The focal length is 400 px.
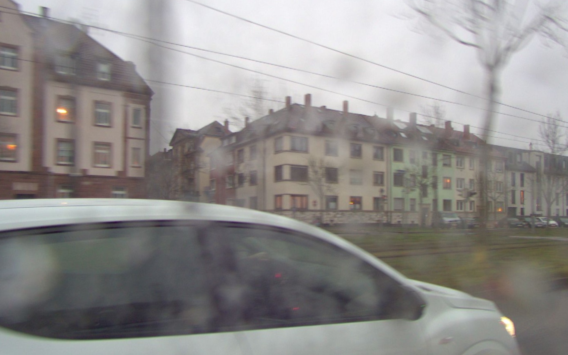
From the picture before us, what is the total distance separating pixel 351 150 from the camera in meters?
53.2

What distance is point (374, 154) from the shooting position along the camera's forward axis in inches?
2058

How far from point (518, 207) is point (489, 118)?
2793 inches

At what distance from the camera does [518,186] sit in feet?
227

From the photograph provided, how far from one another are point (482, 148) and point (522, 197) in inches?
2784

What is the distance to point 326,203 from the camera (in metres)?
47.2

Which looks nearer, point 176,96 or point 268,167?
point 176,96

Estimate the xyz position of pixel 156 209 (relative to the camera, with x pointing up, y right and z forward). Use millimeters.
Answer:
(-129, -530, 1643)

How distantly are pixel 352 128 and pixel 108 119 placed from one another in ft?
95.1

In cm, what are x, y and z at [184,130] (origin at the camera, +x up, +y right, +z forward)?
(328, -737, 2968)

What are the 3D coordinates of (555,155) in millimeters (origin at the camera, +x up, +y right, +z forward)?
(1637, 21472, 32623)

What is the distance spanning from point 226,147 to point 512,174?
47.7 meters

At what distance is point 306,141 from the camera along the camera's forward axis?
151 feet

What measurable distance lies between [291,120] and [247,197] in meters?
11.5

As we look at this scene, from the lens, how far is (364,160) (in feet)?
166

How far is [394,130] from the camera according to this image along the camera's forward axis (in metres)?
55.8

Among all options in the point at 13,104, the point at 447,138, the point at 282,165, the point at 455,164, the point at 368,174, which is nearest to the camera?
the point at 447,138

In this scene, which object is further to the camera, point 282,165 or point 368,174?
point 368,174

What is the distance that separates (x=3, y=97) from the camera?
35.0 metres

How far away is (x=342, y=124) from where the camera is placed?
168 feet

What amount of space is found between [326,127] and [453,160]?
2332 cm

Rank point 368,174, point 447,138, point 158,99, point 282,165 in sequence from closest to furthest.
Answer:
point 158,99
point 447,138
point 282,165
point 368,174

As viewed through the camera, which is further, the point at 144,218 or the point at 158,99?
the point at 158,99
